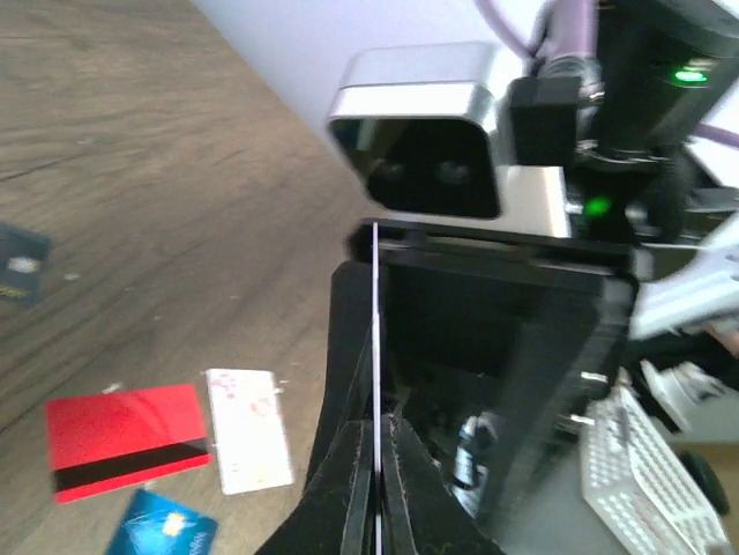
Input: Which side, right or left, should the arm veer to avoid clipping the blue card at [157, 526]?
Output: right
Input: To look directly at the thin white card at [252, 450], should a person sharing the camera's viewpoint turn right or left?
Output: left
